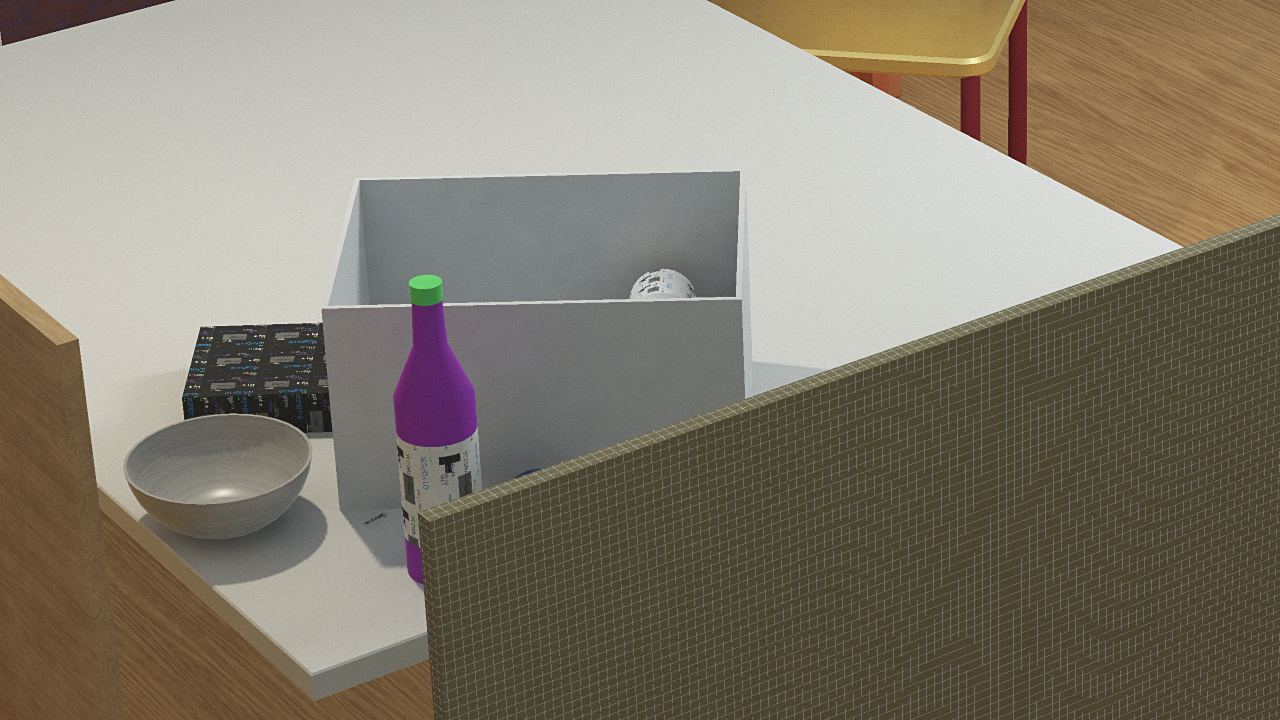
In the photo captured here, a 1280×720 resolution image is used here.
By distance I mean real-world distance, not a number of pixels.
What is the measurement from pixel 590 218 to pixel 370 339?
0.353 m

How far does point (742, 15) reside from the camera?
5.432 m

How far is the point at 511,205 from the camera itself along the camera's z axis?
12.666 feet

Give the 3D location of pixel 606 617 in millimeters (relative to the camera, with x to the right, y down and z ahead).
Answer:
(-29, 220, 3229)

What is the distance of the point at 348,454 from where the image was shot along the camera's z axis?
3664 mm

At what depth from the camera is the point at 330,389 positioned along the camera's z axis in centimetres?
363.2

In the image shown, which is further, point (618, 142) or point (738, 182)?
point (618, 142)

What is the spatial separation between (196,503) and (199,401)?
0.869 ft

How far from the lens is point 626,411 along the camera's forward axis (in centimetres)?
363.1

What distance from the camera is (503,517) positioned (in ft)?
10.254

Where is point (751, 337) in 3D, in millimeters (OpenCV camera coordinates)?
(116, -23, 3920)

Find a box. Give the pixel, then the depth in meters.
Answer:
(261, 374), 3.859 meters

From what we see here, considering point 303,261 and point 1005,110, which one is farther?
point 1005,110

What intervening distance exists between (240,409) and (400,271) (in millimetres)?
224

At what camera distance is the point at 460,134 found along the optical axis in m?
4.497

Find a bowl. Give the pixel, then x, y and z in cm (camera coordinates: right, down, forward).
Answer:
[219,473], at (-41.6, 11.2, 373.4)

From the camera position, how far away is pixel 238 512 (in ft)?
11.769

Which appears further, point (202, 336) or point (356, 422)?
point (202, 336)

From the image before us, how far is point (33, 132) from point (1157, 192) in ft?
6.764
